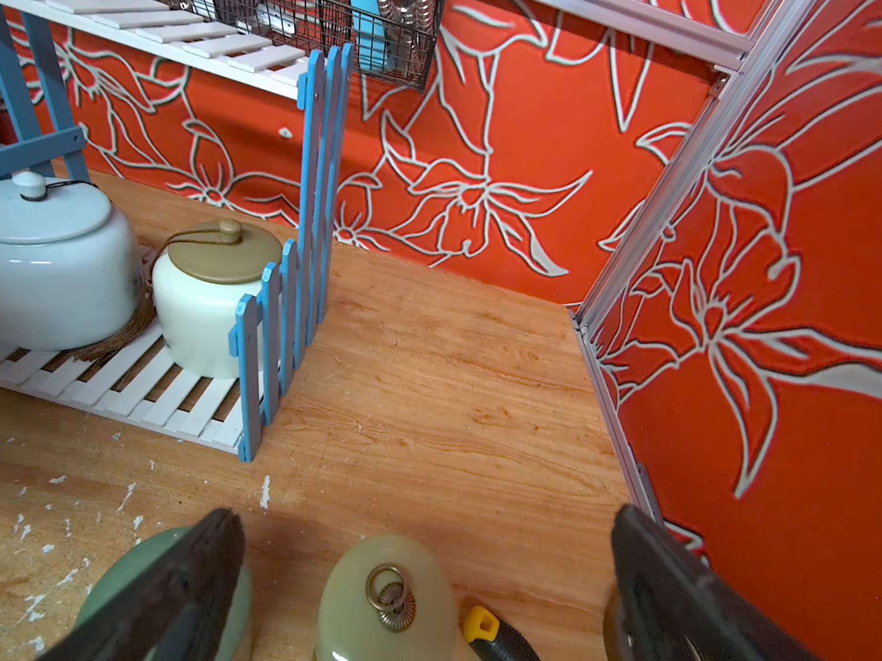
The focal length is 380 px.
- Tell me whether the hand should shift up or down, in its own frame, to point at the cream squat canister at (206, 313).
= down
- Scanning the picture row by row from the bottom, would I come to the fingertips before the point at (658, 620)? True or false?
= False
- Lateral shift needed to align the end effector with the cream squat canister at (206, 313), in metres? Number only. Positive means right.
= -0.194
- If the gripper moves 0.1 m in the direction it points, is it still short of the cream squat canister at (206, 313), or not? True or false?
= True
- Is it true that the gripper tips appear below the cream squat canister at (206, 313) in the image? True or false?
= True
